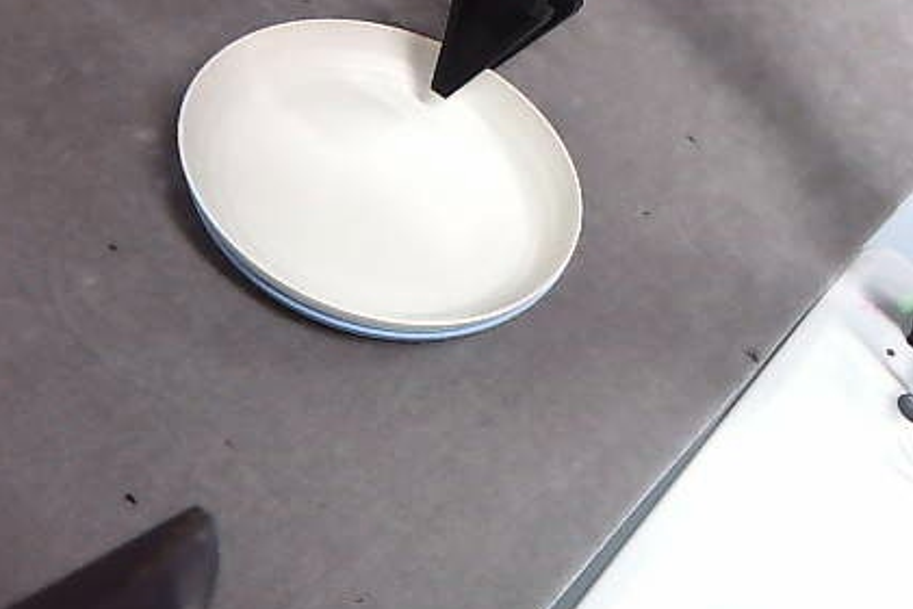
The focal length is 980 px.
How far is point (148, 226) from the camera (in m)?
0.47
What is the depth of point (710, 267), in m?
0.59
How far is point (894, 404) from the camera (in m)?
0.58
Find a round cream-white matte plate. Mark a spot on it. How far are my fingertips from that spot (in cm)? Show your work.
Where the fingertips would meet: at (592, 530), depth ≈ 12.3 cm
Round cream-white matte plate: at (397, 211), depth ≈ 51.8 cm
Ahead = object depth - fingertip depth = 51.8 - 12.3 = 39.5 cm
Right of the fingertips ≈ -9.9 cm
Down from the fingertips ≈ -7.3 cm
Total distance = √(ahead² + right² + down²) = √(39.5² + (-9.9)² + (-7.3)²) = 41.4 cm
